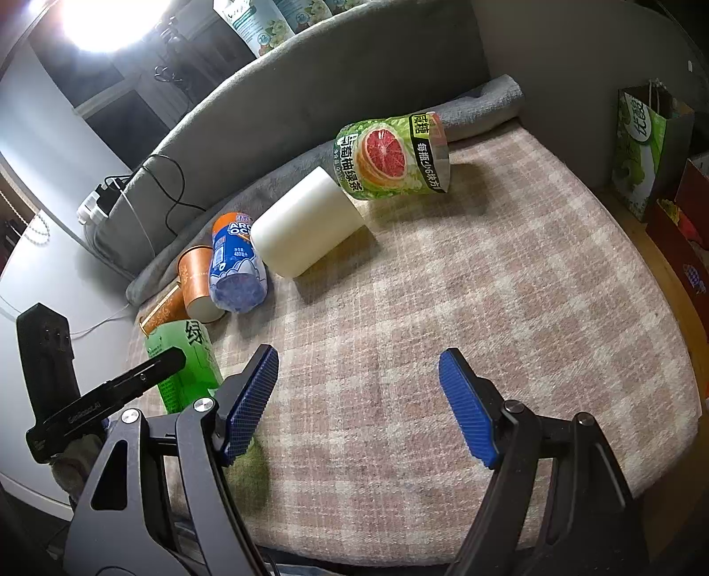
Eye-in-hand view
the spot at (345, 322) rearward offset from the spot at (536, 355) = 9 cm
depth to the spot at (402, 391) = 17 cm
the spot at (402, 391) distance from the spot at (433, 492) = 7 cm
